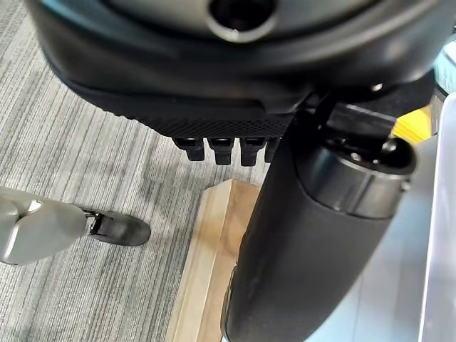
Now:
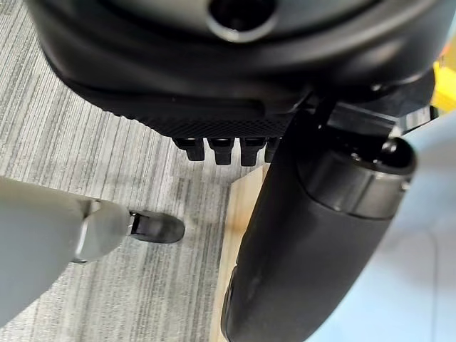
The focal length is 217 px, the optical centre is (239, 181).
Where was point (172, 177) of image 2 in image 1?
[142, 178]
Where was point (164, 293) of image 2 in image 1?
[122, 297]
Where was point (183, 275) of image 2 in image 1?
[144, 279]
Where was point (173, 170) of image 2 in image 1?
[144, 172]
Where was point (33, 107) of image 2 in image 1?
[0, 93]
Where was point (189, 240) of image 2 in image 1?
[154, 244]
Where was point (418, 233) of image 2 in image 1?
hidden
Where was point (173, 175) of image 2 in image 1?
[144, 177]
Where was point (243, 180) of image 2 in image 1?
[213, 190]
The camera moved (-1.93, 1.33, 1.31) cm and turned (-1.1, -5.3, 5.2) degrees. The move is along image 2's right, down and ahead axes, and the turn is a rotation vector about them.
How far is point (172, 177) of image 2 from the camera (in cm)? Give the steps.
Match in image 1: (142, 178)
Lens distortion: small
With the camera's turn undone = (142, 178) rotated by (1.1, 5.3, -5.2) degrees = (165, 182)
Disparity in x = 165 - 172 = -7 px, too small to triangulate
Depth ≈ 52.3 cm
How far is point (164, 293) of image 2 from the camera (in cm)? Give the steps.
Match in image 1: (122, 297)
Lens distortion: small
With the camera's turn undone = (122, 297) rotated by (1.1, 5.3, -5.2) degrees = (158, 296)
Disparity in x = 158 - 164 = -6 px, too small to triangulate
Depth ≈ 48.3 cm
